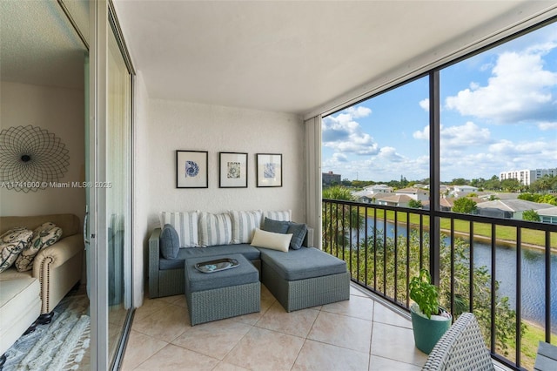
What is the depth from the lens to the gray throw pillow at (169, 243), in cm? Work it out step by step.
Edges: (168, 223), (169, 259)
Real size parallel to the image plane ≈ 39.9 cm
Size in pixels = √((169 − 168)² + (259 − 223)²) = 36 px
Focal length ≈ 240 px
Distance from the camera = focal length × real size / size in pixels = 240 × 39.9 / 36 = 266.0 cm
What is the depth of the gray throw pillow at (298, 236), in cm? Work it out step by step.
Edges: (297, 223), (297, 249)
Real size parallel to the image plane ≈ 34.9 cm
Size in pixels = 249 − 223 = 26 px
Distance from the camera = focal length × real size / size in pixels = 240 × 34.9 / 26 = 322.2 cm
